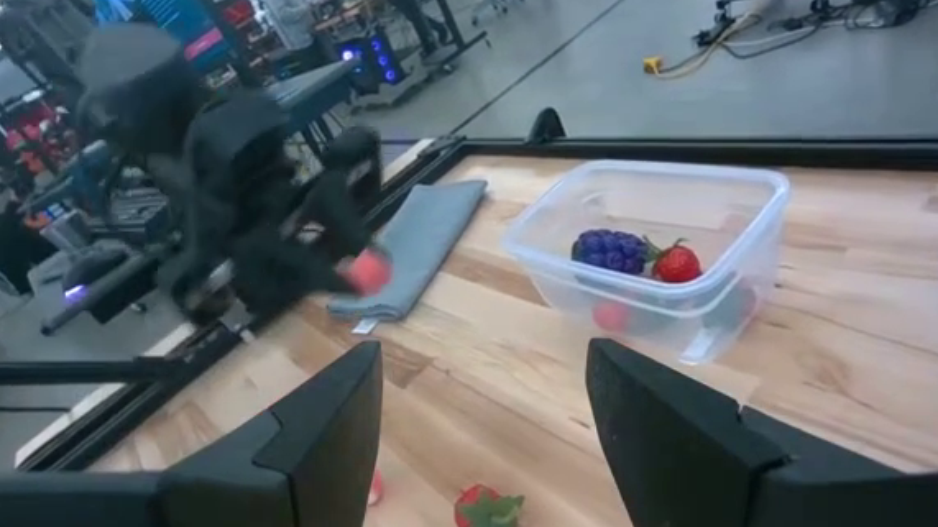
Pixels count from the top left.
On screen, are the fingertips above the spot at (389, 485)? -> yes
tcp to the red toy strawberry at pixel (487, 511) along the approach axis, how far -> 6 inches
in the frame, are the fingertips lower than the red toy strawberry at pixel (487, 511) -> no
